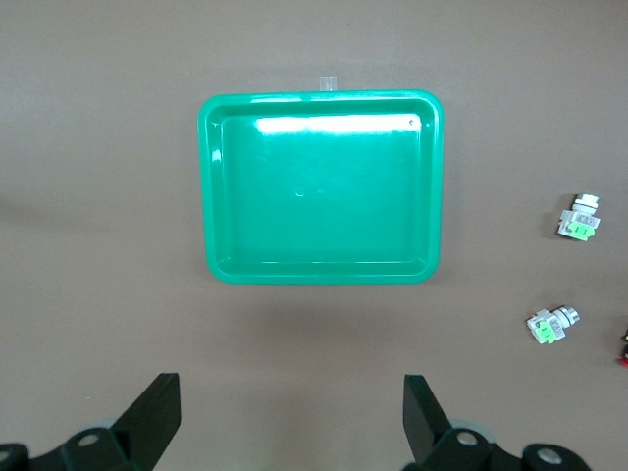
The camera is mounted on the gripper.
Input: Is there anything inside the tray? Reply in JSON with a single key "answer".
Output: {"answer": "no"}
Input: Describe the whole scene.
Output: An empty green rectangular tray sits on a plain greyish-brown surface. To its right are two small white and light green objects, with part of a dark and red item at the right edge. Two black gripper fingers reach in from the bottom of the view.
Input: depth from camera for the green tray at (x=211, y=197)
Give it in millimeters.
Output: 534
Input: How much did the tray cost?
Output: The photo can't show what the tray cost, so I can't tell.
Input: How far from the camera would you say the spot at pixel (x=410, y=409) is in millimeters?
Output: 140
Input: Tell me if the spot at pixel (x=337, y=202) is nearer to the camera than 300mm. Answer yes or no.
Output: No
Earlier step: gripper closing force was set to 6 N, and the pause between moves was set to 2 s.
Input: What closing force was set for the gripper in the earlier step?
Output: 6 N
